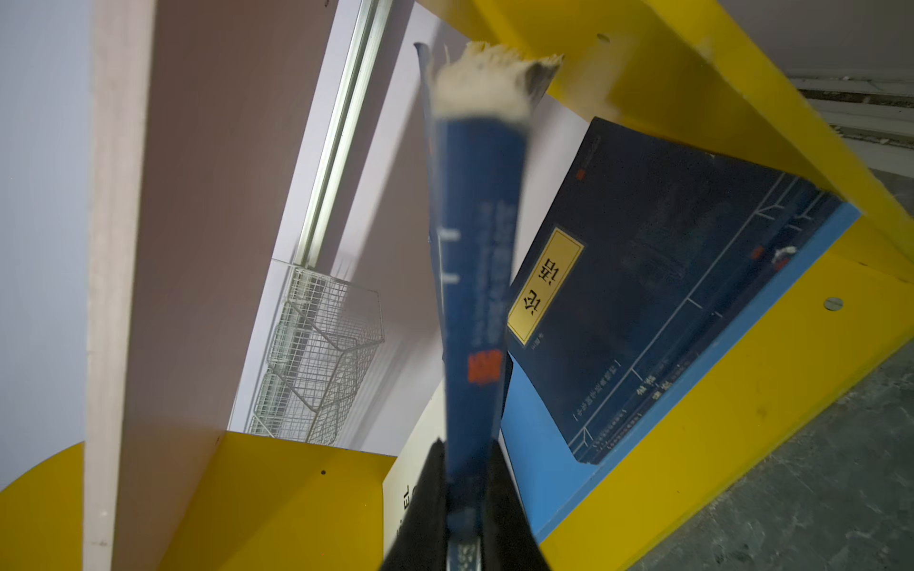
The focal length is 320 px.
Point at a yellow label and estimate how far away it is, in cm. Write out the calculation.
Location: (563, 248)
Edge pixels: (514, 334), (570, 236)
Span in the image = sqrt((570 - 514)**2 + (334 - 236)**2) = 113 px
Actual span ~ 9.0 cm
Distance from the camera = focal length * actual span / span in the image = 320 * 9.0 / 113 = 25.5 cm
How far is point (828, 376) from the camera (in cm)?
22.2
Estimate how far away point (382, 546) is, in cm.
38.3
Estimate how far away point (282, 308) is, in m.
0.488
